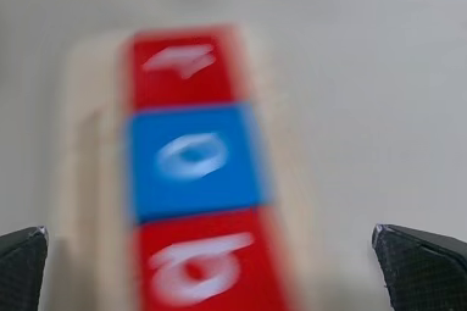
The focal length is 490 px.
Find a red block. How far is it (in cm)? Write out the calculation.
Position in the image: (213, 298)
Opposite edges: (141, 300), (281, 276)
Apparent span = √((281 - 141)² + (300 - 276)²) = 142 px
Actual span ≈ 2.8 cm
Distance from the camera = focal length × actual span / apparent span = 490 × 2.8 / 142 = 9.7 cm
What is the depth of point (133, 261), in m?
0.106
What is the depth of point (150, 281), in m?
0.098
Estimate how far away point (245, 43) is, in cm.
15.2
